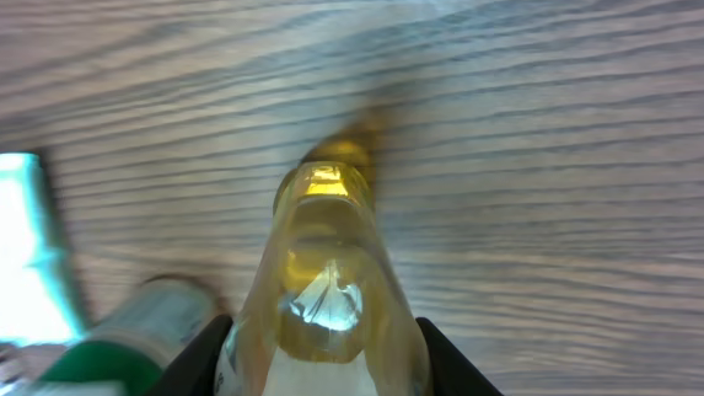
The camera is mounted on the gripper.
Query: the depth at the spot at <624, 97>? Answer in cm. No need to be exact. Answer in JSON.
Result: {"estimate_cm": 18}
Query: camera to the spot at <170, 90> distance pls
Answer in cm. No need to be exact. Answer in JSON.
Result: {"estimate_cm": 20}
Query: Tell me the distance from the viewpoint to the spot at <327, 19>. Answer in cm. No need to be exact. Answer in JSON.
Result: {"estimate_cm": 18}
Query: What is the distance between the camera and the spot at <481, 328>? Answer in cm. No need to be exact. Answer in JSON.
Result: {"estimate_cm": 22}
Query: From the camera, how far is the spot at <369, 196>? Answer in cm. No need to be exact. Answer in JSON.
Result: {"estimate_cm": 20}
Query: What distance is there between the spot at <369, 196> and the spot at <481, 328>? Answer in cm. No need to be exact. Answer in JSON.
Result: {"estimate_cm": 10}
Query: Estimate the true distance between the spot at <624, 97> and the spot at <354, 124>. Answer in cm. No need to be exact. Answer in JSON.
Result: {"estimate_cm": 12}
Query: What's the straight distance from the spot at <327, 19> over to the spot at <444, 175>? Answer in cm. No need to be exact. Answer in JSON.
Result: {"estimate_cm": 9}
